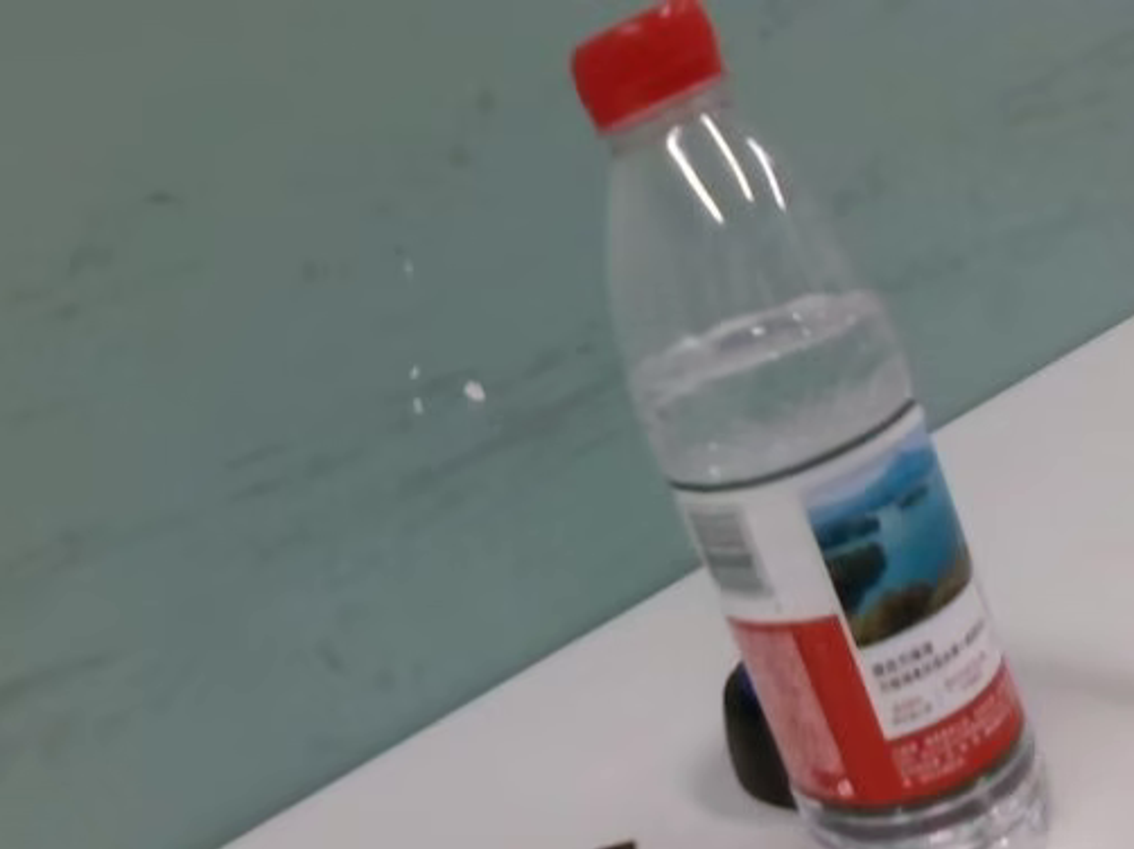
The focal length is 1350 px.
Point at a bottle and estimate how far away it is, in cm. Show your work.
Pixel: (769, 382)
Edges: (681, 506), (921, 413)
Size in pixels = √((921 − 681)² + (506 − 413)²) = 257 px
Real size ≈ 6.0 cm
Depth = focal length × real size ÷ size in pixels = 1350 × 6.0 ÷ 257 = 31.5 cm
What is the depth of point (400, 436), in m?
0.580
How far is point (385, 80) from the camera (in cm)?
56.0
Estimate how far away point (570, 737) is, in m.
0.535
